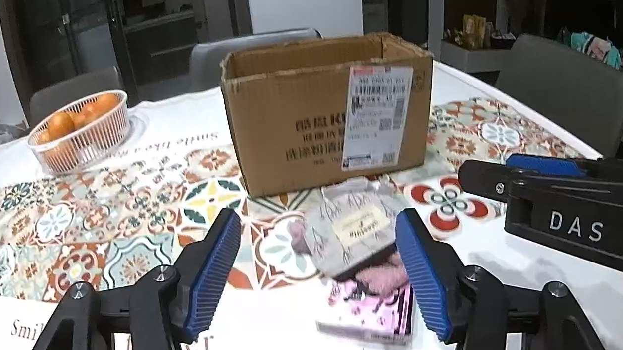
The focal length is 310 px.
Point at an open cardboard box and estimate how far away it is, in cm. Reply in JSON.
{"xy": [329, 109], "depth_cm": 32.6}
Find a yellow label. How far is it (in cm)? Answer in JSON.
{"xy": [354, 233], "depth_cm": 25.5}
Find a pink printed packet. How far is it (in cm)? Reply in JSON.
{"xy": [366, 315], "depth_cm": 19.8}
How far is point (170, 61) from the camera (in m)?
3.10
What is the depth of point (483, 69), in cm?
233.0
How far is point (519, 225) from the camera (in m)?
0.09
